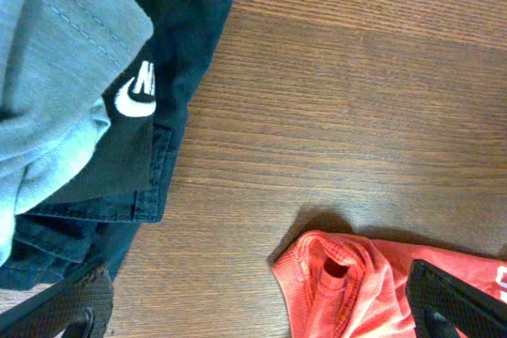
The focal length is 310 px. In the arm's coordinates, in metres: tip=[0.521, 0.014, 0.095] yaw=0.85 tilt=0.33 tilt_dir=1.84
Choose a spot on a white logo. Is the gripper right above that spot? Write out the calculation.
White logo: at (132, 108)
Going straight down, the gripper lands at: (229, 193)
Gap right in the image ~ -0.046 m
Gap up in the image ~ 0.052 m
Image right, in the arm's axes = (cos(yaw), sin(yaw)) = (cos(0.85), sin(0.85)) = (0.660, 0.751)
Image up, in the arm's axes = (-sin(yaw), cos(yaw)) = (-0.751, 0.660)
Move = gap right * image right + gap up * image up = -0.046 * (0.660, 0.751) + 0.052 * (-0.751, 0.660) = (-0.069, 0.000) m
New position = tip + move = (0.521, 0.014) + (-0.069, 0.000) = (0.452, 0.014) m
Length of the move = sqrt((-0.069)**2 + 0.000**2) = 0.069 m
Lined up (within 0.02 m)? 0.069 >= 0.02, so no
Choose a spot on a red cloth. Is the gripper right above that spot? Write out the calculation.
Red cloth: at (341, 272)
Going straight down, the gripper lands at: (229, 193)
Gap right in the image ~ 0.070 m
Gap up in the image ~ -0.050 m
Image right, in the arm's axes = (cos(yaw), sin(yaw)) = (cos(0.85), sin(0.85)) = (0.660, 0.751)
Image up, in the arm's axes = (-sin(yaw), cos(yaw)) = (-0.751, 0.660)
Move = gap right * image right + gap up * image up = 0.070 * (0.660, 0.751) + (-0.050) * (-0.751, 0.660) = (0.084, 0.020) m
New position = tip + move = (0.521, 0.014) + (0.084, 0.020) = (0.605, 0.034) m
Length of the move = sqrt(0.084**2 + 0.020**2) = 0.086 m
Lined up (within 0.02 m)? 0.086 >= 0.02, so no
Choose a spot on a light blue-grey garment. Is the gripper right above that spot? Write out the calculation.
Light blue-grey garment: at (49, 48)
Going straight down, the gripper lands at: (229, 193)
Gap right in the image ~ -0.059 m
Gap up in the image ~ 0.069 m
Image right, in the arm's axes = (cos(yaw), sin(yaw)) = (cos(0.85), sin(0.85)) = (0.660, 0.751)
Image up, in the arm's axes = (-sin(yaw), cos(yaw)) = (-0.751, 0.660)
Move = gap right * image right + gap up * image up = -0.059 * (0.660, 0.751) + 0.069 * (-0.751, 0.660) = (-0.091, 0.001) m
New position = tip + move = (0.521, 0.014) + (-0.091, 0.001) = (0.430, 0.015) m
Length of the move = sqrt((-0.091)**2 + 0.001**2) = 0.091 m
Lined up (within 0.02 m)? 0.091 >= 0.02, so no
